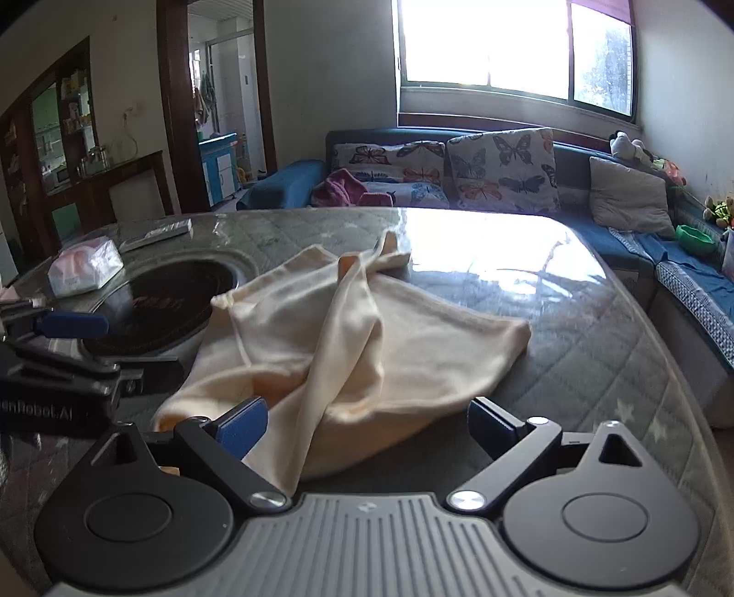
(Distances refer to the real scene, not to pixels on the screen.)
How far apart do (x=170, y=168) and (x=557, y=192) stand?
8.680 feet

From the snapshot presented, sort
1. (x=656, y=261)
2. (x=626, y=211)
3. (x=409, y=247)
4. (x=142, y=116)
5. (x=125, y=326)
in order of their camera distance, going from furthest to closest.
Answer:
(x=142, y=116)
(x=626, y=211)
(x=656, y=261)
(x=409, y=247)
(x=125, y=326)

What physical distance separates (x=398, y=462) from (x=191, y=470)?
0.145 m

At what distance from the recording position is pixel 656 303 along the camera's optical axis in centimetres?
117.7

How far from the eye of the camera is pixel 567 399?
22.6cm

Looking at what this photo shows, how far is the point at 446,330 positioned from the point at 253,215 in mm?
474

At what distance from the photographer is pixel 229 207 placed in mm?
3075

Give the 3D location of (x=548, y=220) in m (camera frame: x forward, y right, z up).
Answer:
(0.543, 0.331, 0.179)

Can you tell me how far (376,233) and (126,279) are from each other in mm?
404

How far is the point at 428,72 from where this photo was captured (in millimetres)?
2129

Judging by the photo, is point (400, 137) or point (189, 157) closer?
point (400, 137)

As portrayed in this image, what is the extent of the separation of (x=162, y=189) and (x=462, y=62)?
255.4 cm

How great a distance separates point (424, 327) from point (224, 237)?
396 mm

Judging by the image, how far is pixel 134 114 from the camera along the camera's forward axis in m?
1.843

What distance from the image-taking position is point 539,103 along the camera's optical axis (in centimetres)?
197.3

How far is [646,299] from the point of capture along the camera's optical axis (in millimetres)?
1224

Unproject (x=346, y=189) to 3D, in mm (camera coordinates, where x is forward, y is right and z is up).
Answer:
(1540, -103, 611)

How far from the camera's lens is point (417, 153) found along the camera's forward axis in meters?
1.632

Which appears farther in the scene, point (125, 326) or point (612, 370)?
point (125, 326)

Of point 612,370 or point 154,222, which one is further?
point 154,222

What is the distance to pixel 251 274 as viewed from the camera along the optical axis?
16.27 inches

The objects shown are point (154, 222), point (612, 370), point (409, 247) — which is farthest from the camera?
point (154, 222)

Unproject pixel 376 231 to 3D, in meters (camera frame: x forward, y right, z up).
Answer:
(0.500, 0.012, 0.130)
